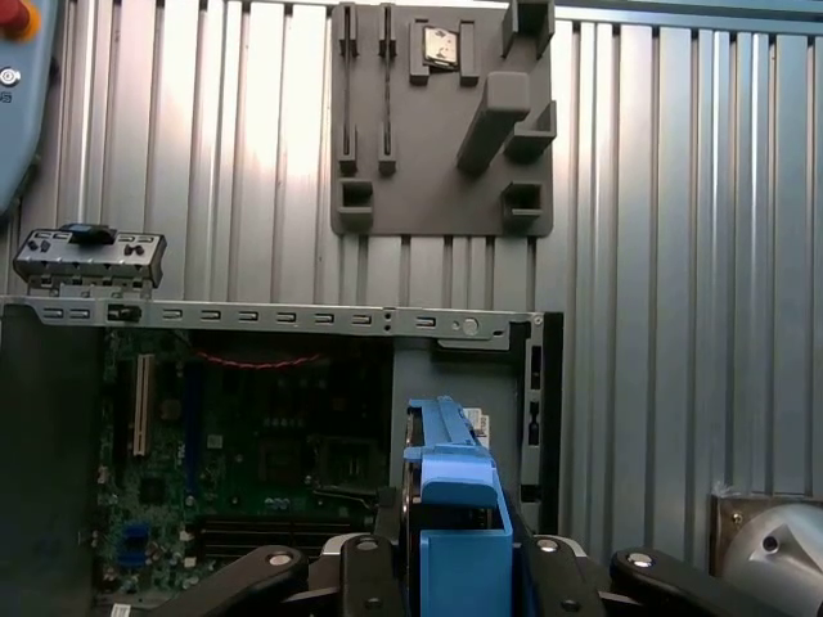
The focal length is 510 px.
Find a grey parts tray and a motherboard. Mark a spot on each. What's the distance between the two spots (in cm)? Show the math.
Grey parts tray: at (444, 122), depth ≈ 47.2 cm
Motherboard: at (244, 442), depth ≈ 44.3 cm
Offset in the image plane ≈ 33.9 cm
Depth offset = 47.2 − 44.3 = 2.9 cm
Straight-line distance = √(offset in the image plane² + depth offset²) = √(33.9² + 2.9²) = 34.0 cm
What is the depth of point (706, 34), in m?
0.50
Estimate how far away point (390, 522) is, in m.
0.12
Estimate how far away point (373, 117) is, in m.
0.47
